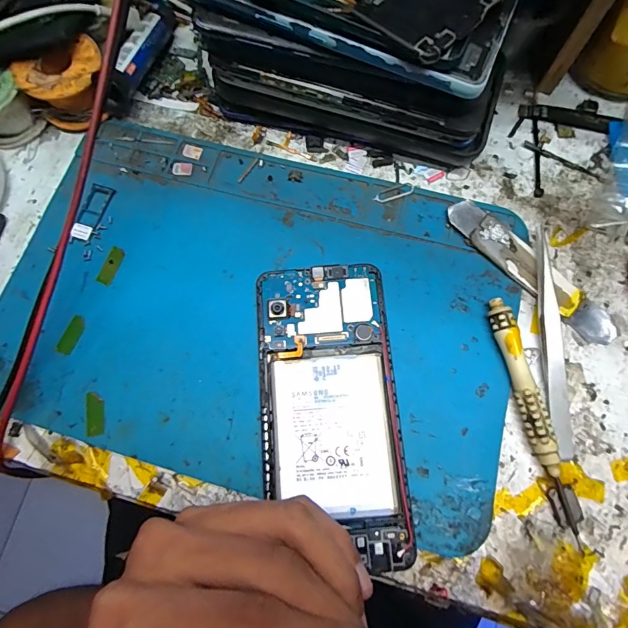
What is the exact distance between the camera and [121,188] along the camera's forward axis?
259 millimetres

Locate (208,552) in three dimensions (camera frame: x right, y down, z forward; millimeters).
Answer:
(-35, 79, 131)

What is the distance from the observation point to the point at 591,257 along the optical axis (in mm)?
238

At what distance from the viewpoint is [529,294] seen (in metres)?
0.23

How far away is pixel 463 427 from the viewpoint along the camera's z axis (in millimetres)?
211

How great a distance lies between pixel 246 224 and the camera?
0.810ft

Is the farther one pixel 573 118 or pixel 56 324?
pixel 573 118

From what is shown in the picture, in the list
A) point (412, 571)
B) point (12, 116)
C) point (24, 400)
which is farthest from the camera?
point (12, 116)

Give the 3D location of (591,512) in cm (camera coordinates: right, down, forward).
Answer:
(14.1, 10.1, 20.1)

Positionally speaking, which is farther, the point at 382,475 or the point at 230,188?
the point at 230,188

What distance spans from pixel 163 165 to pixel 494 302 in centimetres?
22.4

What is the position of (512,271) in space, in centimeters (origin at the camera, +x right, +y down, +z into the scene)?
(11.6, -2.5, 23.1)

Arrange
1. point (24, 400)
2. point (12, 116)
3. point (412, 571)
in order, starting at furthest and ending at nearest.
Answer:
point (12, 116) → point (24, 400) → point (412, 571)

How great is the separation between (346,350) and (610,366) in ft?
0.48

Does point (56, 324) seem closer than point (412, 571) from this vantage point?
No

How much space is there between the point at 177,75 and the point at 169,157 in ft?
0.23

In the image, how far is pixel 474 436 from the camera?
21.0 centimetres

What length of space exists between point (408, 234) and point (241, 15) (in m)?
0.15

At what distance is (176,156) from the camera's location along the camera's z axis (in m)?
0.26

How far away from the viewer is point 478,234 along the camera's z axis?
23.5cm

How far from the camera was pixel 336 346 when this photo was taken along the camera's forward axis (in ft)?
0.72

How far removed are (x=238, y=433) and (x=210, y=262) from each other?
10.2cm

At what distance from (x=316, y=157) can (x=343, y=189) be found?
3.0cm
